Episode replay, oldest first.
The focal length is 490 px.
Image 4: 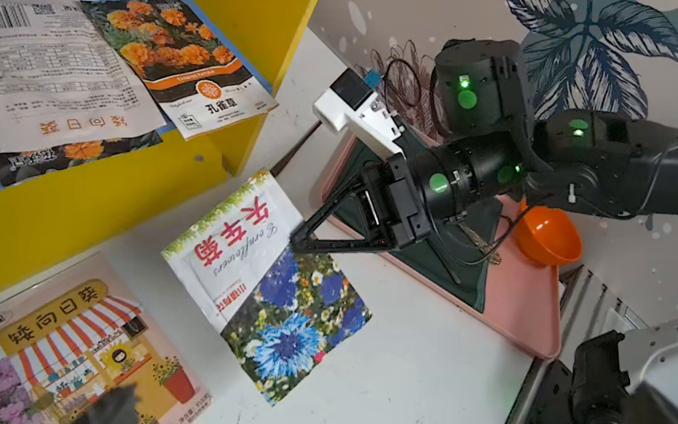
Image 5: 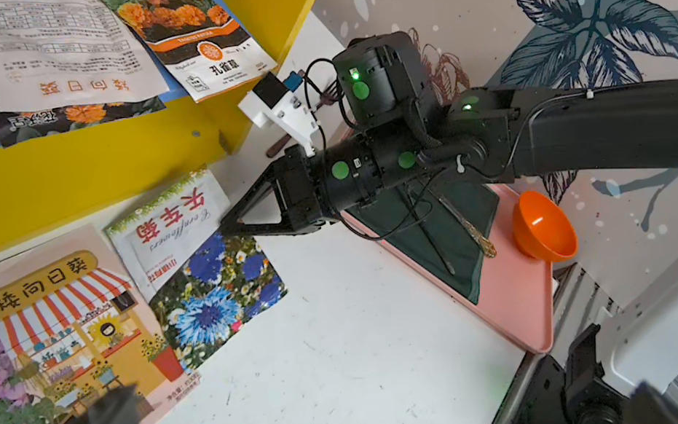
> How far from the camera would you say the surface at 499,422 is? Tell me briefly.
Somewhere near 0.580 m.
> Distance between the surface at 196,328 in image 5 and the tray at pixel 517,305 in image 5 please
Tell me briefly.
The distance is about 0.428 m.
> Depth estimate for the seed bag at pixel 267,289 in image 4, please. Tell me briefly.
0.416 m.
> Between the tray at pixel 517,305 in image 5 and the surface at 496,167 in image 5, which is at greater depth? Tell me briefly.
I think the tray at pixel 517,305 in image 5.
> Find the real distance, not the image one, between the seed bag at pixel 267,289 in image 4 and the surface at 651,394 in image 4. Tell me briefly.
Close to 0.347 m.
